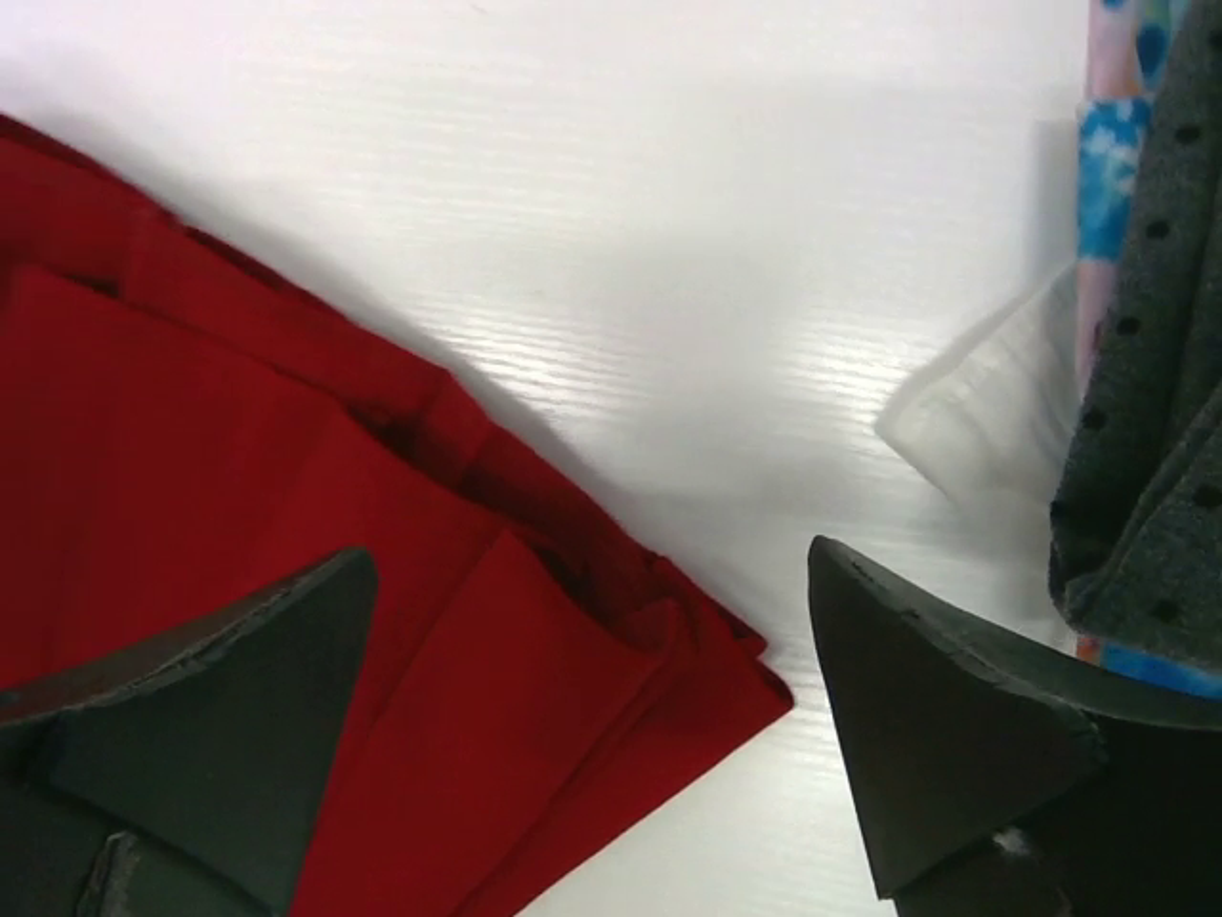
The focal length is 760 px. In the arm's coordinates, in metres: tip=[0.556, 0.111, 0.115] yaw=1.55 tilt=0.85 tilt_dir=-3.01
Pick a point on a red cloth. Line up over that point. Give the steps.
Red cloth: pixel (210, 434)
Spot straight below the gripper: (643, 518)
Offset right in the image ≈ -0.129 m
Offset up in the image ≈ 0.026 m
Image right, in the arm's axes = (cos(yaw), sin(yaw)) = (cos(1.55), sin(1.55)) = (0.021, 1.000)
Image up, in the arm's axes = (-sin(yaw), cos(yaw)) = (-1.000, 0.021)
Move = offset right × image right + offset up × image up = -0.129 × (0.021, 1.000) + 0.026 × (-1.000, 0.021) = (-0.029, -0.128) m
Target = tip + move = (0.556, 0.111) + (-0.029, -0.128) = (0.527, -0.017) m
Length of the move = √((-0.029)² + (-0.128)²) = 0.131 m
Already lined up (within 0.02 m)? 0.131 ≥ 0.02, so no
